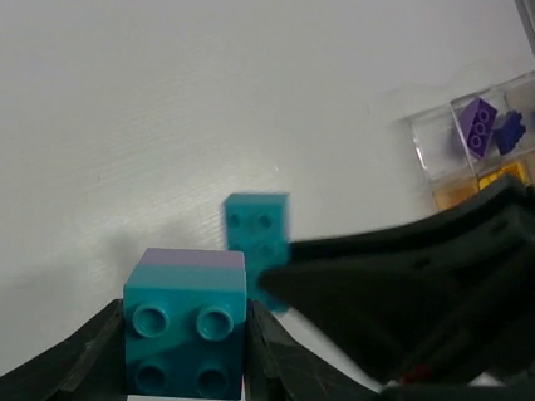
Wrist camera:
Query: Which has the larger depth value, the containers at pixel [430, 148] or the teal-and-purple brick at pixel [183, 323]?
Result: The containers is further.
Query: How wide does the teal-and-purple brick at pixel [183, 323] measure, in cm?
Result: My estimate is 3.0 centimetres.
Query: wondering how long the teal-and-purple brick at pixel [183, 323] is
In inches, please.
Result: 1.7 inches end to end.
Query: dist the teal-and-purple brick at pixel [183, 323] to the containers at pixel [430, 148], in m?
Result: roughly 0.511 metres
